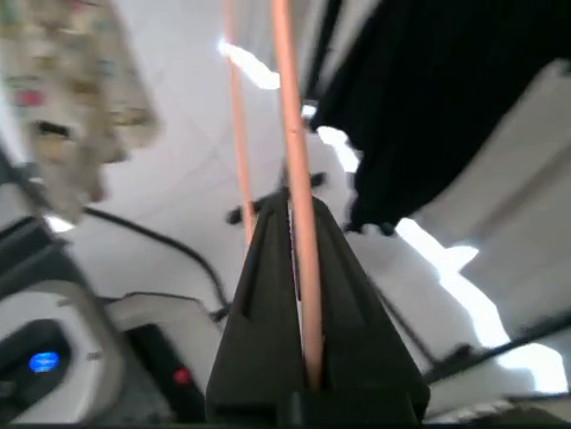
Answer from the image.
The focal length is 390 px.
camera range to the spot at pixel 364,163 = 77.6cm
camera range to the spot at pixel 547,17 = 57.2cm
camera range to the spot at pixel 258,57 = 173.9cm
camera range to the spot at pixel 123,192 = 127.7cm
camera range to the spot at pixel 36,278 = 37.0cm
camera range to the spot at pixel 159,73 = 160.5cm
